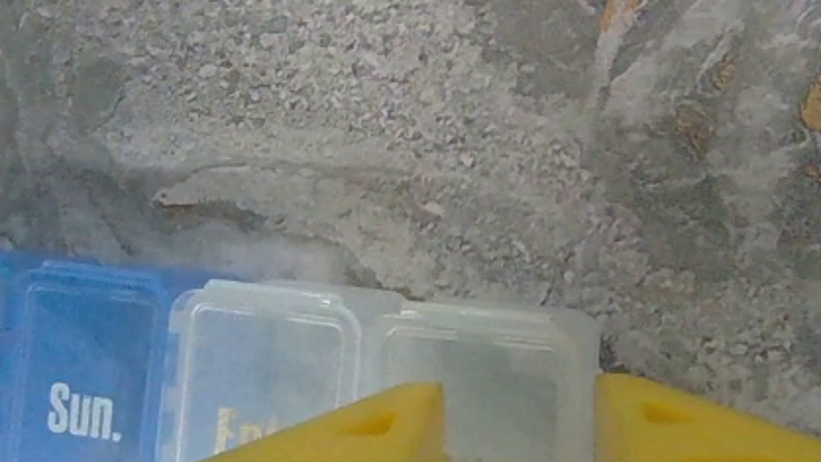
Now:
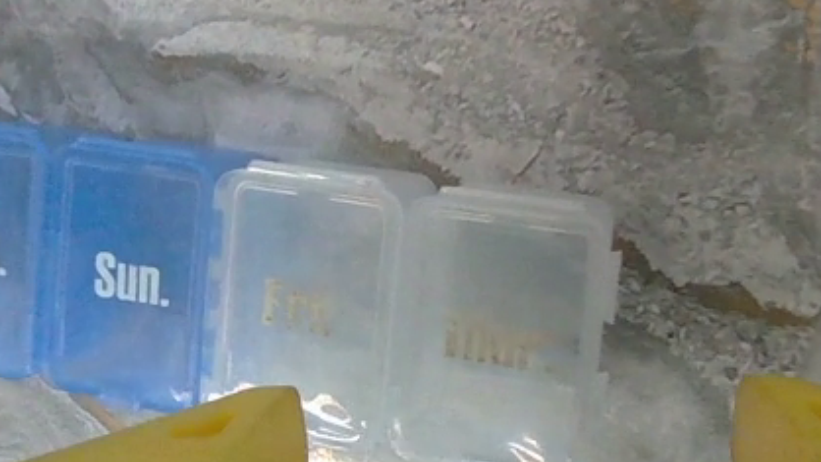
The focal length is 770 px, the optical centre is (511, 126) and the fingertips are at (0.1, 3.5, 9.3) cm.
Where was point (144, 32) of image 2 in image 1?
[146, 181]
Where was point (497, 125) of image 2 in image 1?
[502, 267]
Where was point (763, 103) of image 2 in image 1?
[787, 234]
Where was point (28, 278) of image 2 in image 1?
out of view
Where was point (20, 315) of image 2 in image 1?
out of view
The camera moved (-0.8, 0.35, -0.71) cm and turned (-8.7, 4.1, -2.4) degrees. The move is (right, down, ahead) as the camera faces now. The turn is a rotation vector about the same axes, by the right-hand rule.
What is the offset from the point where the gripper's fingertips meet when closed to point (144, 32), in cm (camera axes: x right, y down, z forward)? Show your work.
In image 1: (146, 181)
Lens distortion: small
Without the rotation = (146, 181) rotated by (8.7, -4.1, 2.4) degrees = (75, 47)
Parallax in x = 75 - 144 = -69 px
Pixels from centre = 75 - 511 = -436 px
Depth = (focal length · move right - pixels from centre · move ahead) / parallax = (770 · (-0.8) - (-436) · (-0.71)) / (-69) = (-616 - 309.56) / (-69) = -925.56 / (-69) = 13.4 cm
Right of the camera = (x - centre x) · depth / focal length = (144 - 511) · 13.4 / 770 = -6.4 cm
Down from the camera = (y - centre y) · depth / focal length = (32 - 126) · 13.4 / 770 = -1.6 cm
From the fingertips = (right, down, depth) - fingertips = (-6.4, -1.6, 13.4) - (0.1, 3.5, 9.3) = (-6.5, -5.1, 4.1) cm
Is that point where the fingertips would close? no
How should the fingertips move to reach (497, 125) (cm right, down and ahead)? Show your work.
In image 1: (502, 267)
Lens distortion: small
Without the rotation = (502, 267) rotated by (8.7, -4.1, 2.4) degrees = (444, 147)
Parallax in x = 444 - 497 = -53 px
Pixels from centre = 444 - 511 = -67 px
Depth = (focal length · move right - pixels from centre · move ahead) / parallax = (770 · (-0.8) - (-67) · (-0.71)) / (-53) = (-616 - 47.57) / (-53) = -663.57 / (-53) = 12.5 cm
Right of the camera = (x - centre x) · depth / focal length = (497 - 511) · 12.5 / 770 = -0.2 cm
Down from the camera = (y - centre y) · depth / focal length = (125 - 126) · 12.5 / 770 = 0.0 cm
From the fingertips = (right, down, depth) - fingertips = (-0.2, 0.0, 12.5) - (0.1, 3.5, 9.3) = (-0.3, -3.5, 3.2) cm
Is that point where the fingertips would close? no
